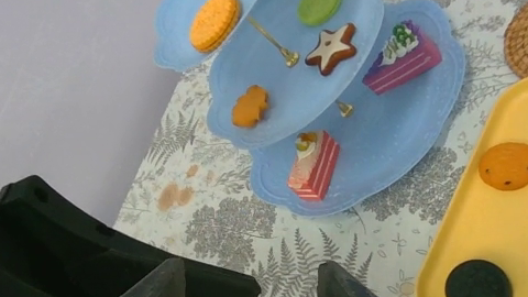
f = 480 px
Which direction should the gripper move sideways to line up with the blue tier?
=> right
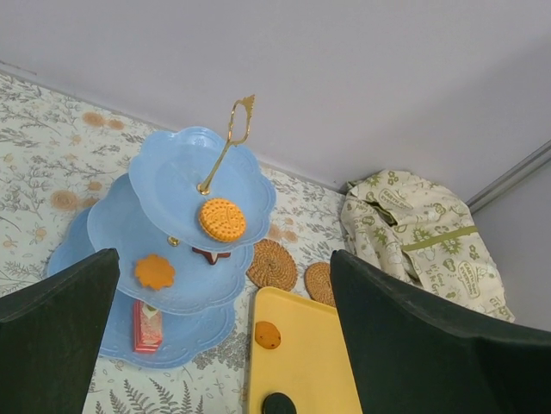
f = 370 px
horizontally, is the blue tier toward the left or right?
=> left
